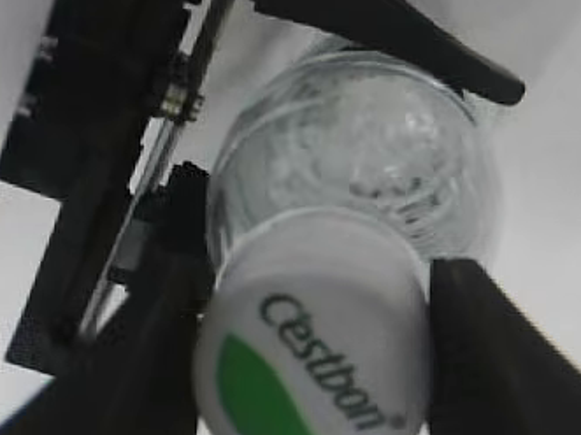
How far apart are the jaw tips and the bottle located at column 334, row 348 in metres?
0.018
